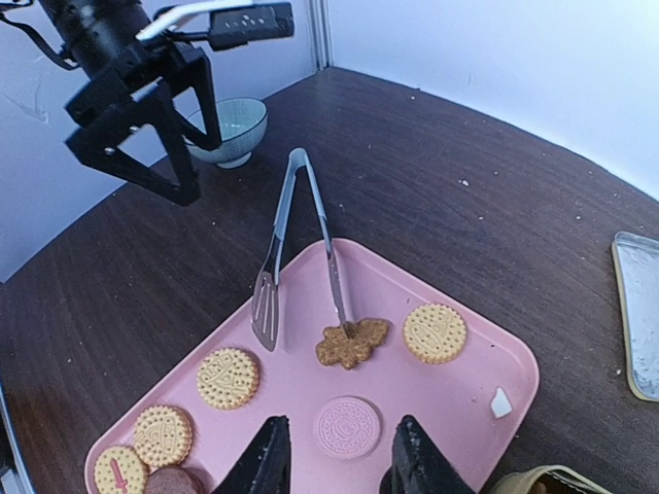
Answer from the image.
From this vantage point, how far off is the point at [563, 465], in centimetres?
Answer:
about 17 centimetres
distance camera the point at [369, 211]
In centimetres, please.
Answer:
about 35 centimetres
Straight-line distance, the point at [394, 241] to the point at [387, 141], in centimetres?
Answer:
about 17 centimetres
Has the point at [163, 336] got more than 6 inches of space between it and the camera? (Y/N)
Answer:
Y
